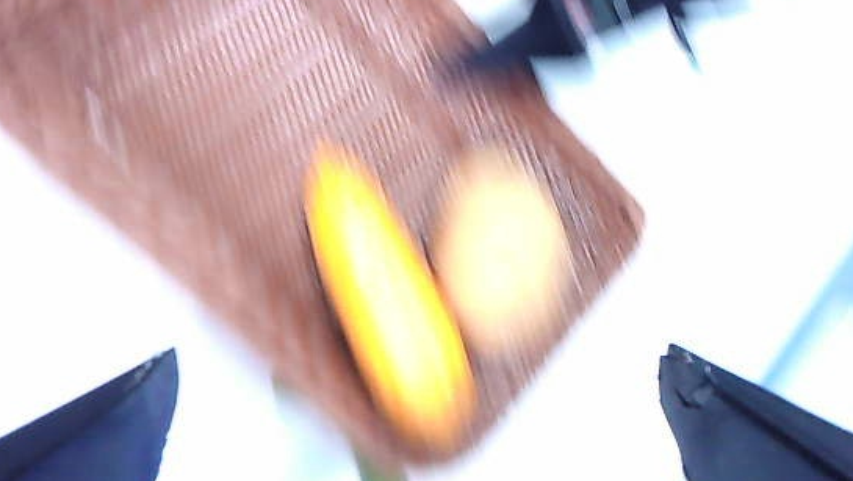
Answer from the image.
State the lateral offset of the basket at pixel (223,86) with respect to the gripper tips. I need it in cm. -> 10.7 cm left.
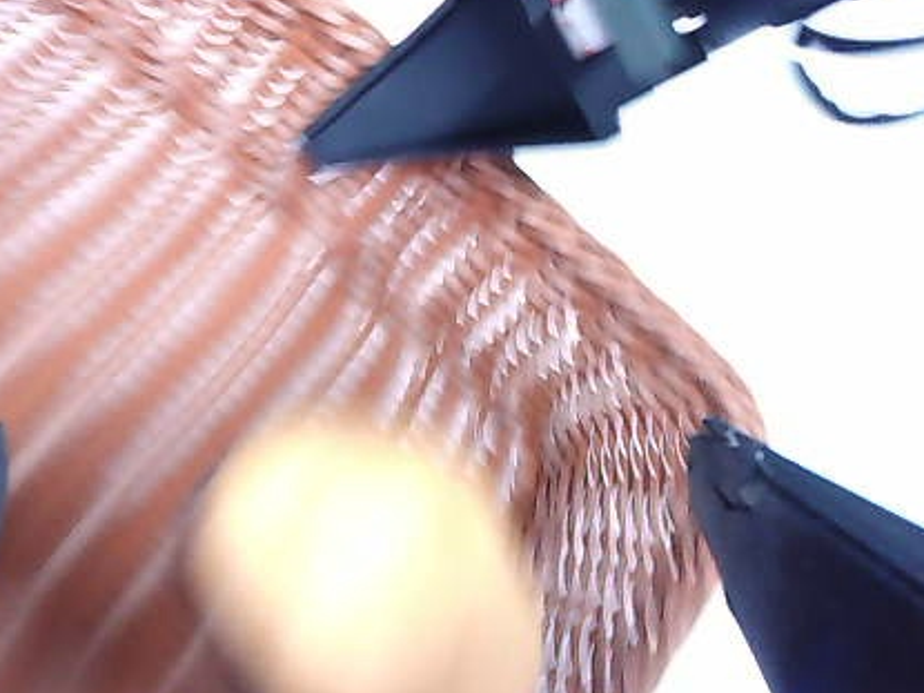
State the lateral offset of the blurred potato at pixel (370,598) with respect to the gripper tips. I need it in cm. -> 0.2 cm right.
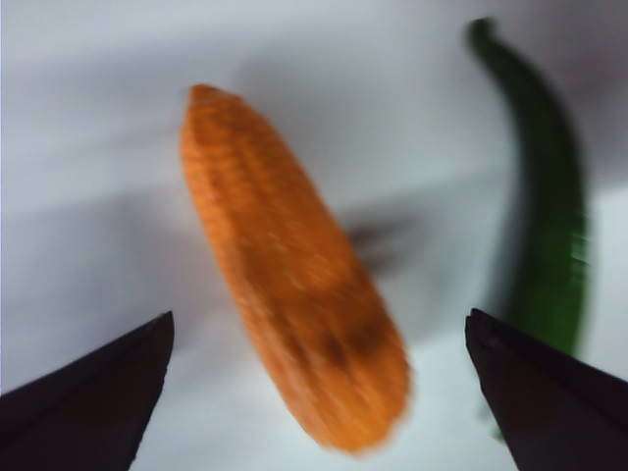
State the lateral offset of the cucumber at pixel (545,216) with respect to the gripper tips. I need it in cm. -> 9.5 cm right.
